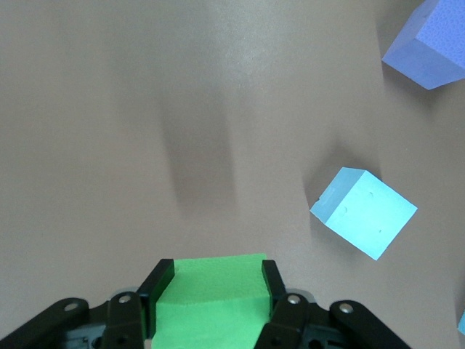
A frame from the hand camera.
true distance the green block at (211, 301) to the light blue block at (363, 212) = 7 in.
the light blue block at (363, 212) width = 3 in.
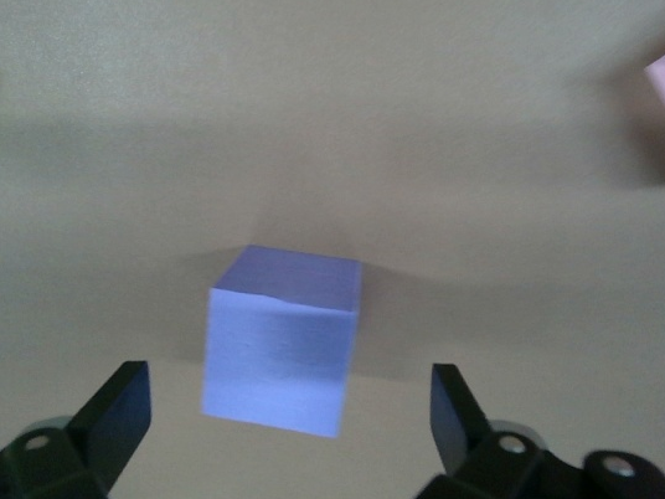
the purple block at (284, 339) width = 2 in.
